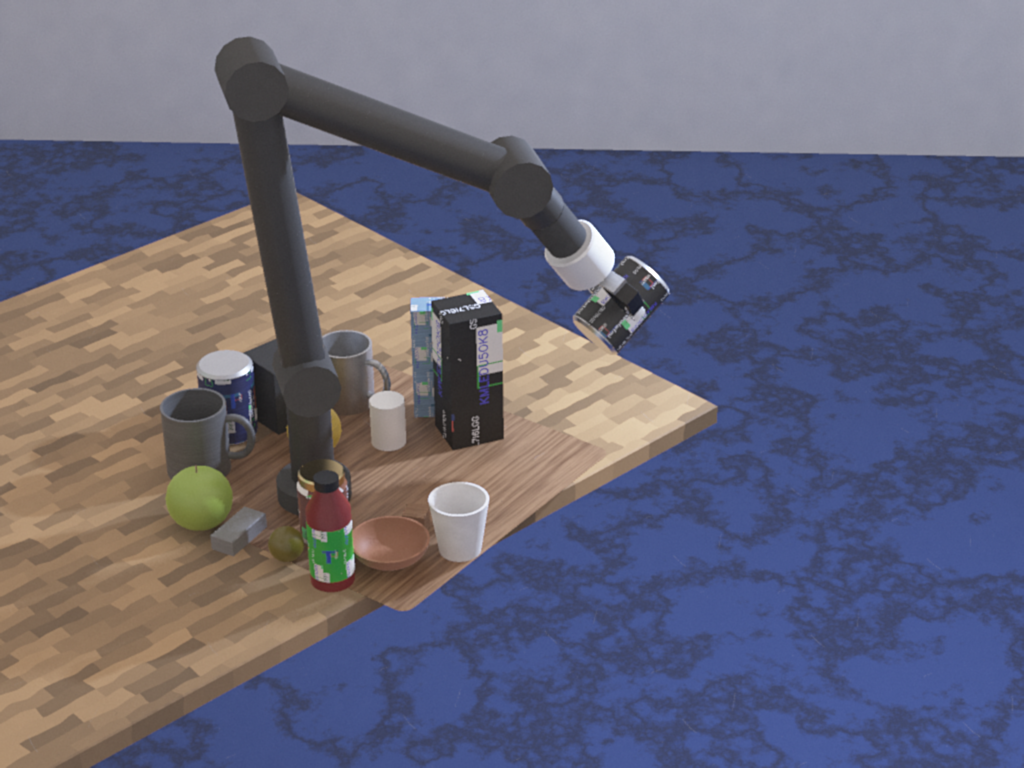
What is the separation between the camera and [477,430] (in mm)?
2852

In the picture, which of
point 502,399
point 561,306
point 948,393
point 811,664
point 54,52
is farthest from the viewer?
point 54,52

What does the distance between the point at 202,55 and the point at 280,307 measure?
331.4 centimetres

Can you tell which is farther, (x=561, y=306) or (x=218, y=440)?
(x=561, y=306)

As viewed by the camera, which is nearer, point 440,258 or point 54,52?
point 440,258

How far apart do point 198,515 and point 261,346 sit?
1.074 ft

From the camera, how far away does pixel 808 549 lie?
4230 millimetres

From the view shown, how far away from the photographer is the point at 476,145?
98.93 inches

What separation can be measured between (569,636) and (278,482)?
4.506 feet

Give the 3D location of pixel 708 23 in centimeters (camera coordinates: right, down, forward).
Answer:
(51.4, -94.3, 562.0)

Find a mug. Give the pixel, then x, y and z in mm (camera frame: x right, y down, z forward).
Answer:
(354, 370), at (-213, -18, 2899)

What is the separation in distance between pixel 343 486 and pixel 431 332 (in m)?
0.31

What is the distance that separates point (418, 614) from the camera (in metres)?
4.06

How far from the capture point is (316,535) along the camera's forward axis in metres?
2.55

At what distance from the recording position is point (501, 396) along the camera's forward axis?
2.84 m

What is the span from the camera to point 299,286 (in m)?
2.57

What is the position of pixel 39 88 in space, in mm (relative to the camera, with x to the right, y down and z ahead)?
(-1283, -803, 5836)

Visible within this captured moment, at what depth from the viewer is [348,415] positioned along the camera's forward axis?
115.46 inches
